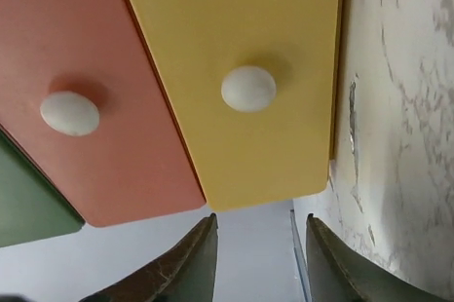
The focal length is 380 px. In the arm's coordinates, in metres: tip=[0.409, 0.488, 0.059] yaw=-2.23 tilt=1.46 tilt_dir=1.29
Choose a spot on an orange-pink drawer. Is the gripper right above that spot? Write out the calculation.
Orange-pink drawer: pixel (47, 25)
Where the gripper would land: (375, 209)
Error right in the picture: about -0.066 m
Error up in the picture: about 0.045 m
Picture right, in the arm's axes = (cos(yaw), sin(yaw)) = (cos(-2.23), sin(-2.23)) = (-0.612, -0.790)
Picture up, in the arm's axes = (-sin(yaw), cos(yaw)) = (0.790, -0.612)
Move = error right * picture right + error up * picture up = -0.066 * (-0.612, -0.790) + 0.045 * (0.790, -0.612) = (0.076, 0.025) m
New position = tip + move = (0.409, 0.488) + (0.076, 0.025) = (0.485, 0.513) m
Length of the move = sqrt(0.076^2 + 0.025^2) = 0.080 m
Lined up (within 0.02 m)? 0.080 >= 0.02, so no
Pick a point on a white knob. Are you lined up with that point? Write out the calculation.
White knob: pixel (247, 89)
Where the gripper would land: (375, 209)
Error right in the picture: about -0.049 m
Error up in the picture: about 0.020 m
Picture right, in the arm's axes = (cos(yaw), sin(yaw)) = (cos(-2.23), sin(-2.23)) = (-0.612, -0.790)
Picture up, in the arm's axes = (-sin(yaw), cos(yaw)) = (0.790, -0.612)
Move = error right * picture right + error up * picture up = -0.049 * (-0.612, -0.790) + 0.020 * (0.790, -0.612) = (0.046, 0.026) m
New position = tip + move = (0.409, 0.488) + (0.046, 0.026) = (0.455, 0.514) m
Length of the move = sqrt(0.046^2 + 0.026^2) = 0.053 m
Lined up (within 0.02 m)? 0.053 >= 0.02, so no
